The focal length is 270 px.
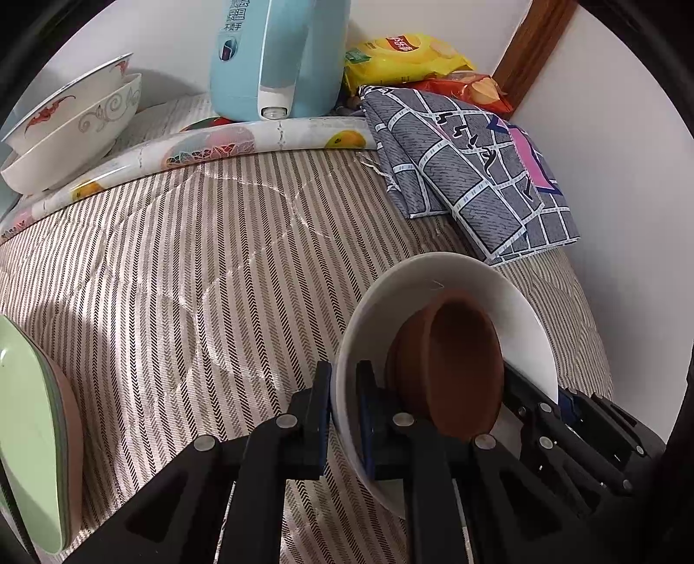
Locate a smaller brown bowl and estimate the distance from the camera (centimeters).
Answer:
(456,365), 12.0 centimeters

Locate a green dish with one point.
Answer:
(31, 434)

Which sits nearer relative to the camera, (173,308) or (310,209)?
(173,308)

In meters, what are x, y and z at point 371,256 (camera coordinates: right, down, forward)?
(0.019, -0.031, 0.180)

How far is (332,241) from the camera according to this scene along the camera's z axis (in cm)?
17.9

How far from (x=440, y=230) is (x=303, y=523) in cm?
23.0

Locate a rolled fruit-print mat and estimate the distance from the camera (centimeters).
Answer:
(217, 143), 17.0 centimeters

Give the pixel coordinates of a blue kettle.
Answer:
(278, 57)

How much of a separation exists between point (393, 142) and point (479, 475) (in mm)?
220

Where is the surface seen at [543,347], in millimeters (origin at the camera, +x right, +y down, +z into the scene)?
(110, 25, 114)

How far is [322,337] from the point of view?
149mm

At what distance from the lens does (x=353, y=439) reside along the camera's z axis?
0.263 feet

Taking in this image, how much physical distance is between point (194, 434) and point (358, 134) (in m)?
0.256

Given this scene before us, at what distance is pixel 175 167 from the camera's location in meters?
0.171

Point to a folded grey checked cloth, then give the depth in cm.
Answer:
[469, 174], 15.7 cm

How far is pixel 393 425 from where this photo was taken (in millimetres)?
75

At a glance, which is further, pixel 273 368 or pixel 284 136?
pixel 284 136

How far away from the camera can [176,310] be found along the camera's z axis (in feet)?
0.439

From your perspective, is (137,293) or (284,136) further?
(284,136)

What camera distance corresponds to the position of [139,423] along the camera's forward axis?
0.102m

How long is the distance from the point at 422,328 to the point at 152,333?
14.2cm

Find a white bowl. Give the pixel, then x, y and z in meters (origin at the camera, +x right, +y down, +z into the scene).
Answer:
(434, 278), at (0.043, -0.011, 0.120)

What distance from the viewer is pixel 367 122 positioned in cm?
20.3
